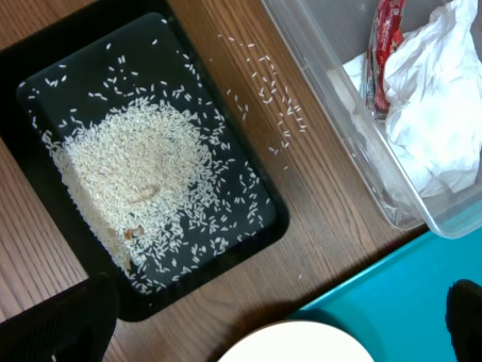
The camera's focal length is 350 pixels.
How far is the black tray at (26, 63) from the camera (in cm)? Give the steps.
Real size ≈ 28.6 cm
Opposite edges: (56, 24), (209, 280)
Size in pixels = √((209 - 56)² + (280 - 24)²) = 298 px
Distance from the camera = focal length × real size / size in pixels = 350 × 28.6 / 298 = 33.6 cm
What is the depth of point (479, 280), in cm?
38.1
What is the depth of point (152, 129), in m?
0.346
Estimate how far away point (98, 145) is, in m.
0.340
